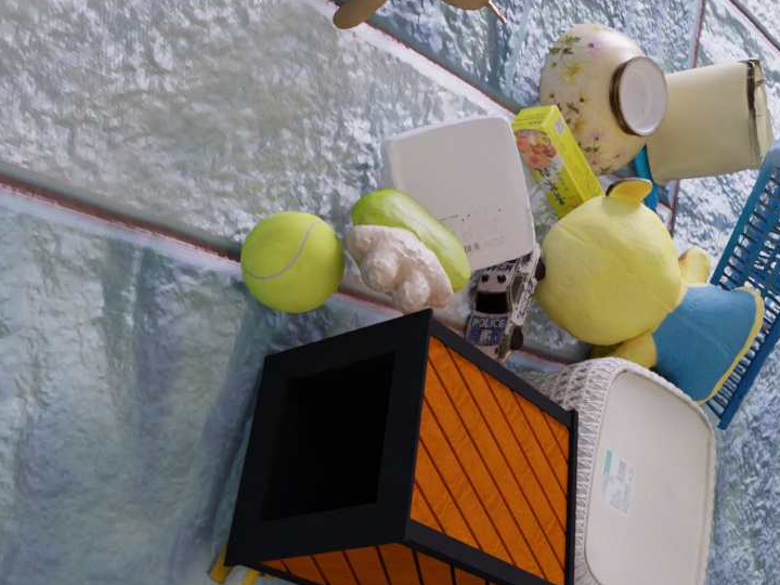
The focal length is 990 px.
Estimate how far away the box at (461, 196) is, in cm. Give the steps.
Endpoints: (442, 122), (479, 271)
True size ≈ 11.5 cm
Size in the image = √((479 − 442)² + (271 − 122)²) = 154 px
Depth = focal length × true size ÷ size in the image = 990 × 11.5 ÷ 154 = 73.9 cm
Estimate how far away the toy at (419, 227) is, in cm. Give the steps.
Endpoints: (357, 200), (461, 290)
True size ≈ 8.9 cm
Size in the image = √((461 − 357)² + (290 − 200)²) = 138 px
Depth = focal length × true size ÷ size in the image = 990 × 8.9 ÷ 138 = 63.8 cm
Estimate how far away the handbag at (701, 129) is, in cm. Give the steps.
Endpoints: (646, 140), (771, 118)
True size ≈ 12.7 cm
Size in the image = √((771 − 646)² + (140 − 118)²) = 127 px
Depth = focal length × true size ÷ size in the image = 990 × 12.7 ÷ 127 = 99.0 cm
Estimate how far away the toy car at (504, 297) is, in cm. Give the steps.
Endpoints: (535, 244), (503, 363)
True size ≈ 10.0 cm
Size in the image = √((535 − 503)² + (363 − 244)²) = 123 px
Depth = focal length × true size ÷ size in the image = 990 × 10.0 ÷ 123 = 80.5 cm
